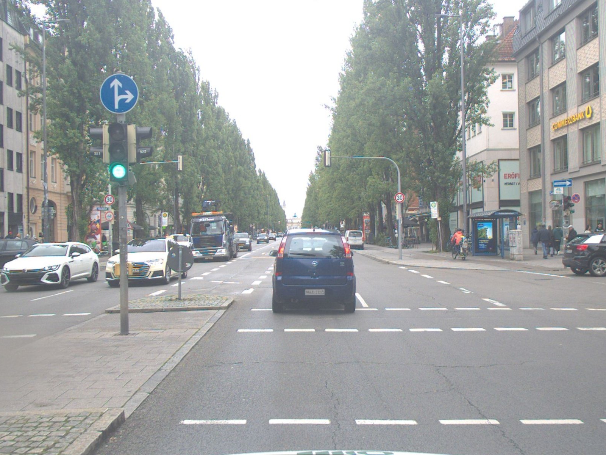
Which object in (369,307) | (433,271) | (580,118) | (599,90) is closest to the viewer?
(369,307)

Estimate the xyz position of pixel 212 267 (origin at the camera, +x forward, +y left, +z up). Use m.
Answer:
(32.21, 4.74, -1.98)

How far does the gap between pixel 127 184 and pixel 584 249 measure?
4189 cm

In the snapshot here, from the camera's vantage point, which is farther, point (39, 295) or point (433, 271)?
point (433, 271)

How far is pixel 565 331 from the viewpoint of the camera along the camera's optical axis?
32.6 feet

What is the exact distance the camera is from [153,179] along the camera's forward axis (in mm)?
56126

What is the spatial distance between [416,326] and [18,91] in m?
50.7

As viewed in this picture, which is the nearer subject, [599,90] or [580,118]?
[599,90]

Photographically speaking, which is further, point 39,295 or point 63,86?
point 63,86

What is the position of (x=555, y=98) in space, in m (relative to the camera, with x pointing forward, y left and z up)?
(42.02, -17.49, 8.47)

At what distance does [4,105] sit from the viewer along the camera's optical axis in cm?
4944

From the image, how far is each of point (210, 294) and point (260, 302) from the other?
2526 millimetres

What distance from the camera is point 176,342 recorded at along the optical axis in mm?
9277

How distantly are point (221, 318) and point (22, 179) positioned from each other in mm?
46932

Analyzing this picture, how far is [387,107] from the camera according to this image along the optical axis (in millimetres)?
42688

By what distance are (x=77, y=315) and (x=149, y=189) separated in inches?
1711

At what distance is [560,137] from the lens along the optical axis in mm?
40393

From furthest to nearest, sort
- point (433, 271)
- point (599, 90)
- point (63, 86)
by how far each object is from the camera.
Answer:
1. point (63, 86)
2. point (599, 90)
3. point (433, 271)

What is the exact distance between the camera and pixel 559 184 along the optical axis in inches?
1087

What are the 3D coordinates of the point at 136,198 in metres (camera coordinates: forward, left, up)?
(62.01, 16.79, 2.82)

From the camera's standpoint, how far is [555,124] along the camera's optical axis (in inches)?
1621

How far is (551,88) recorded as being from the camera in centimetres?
4182

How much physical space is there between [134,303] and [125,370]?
7.27 meters
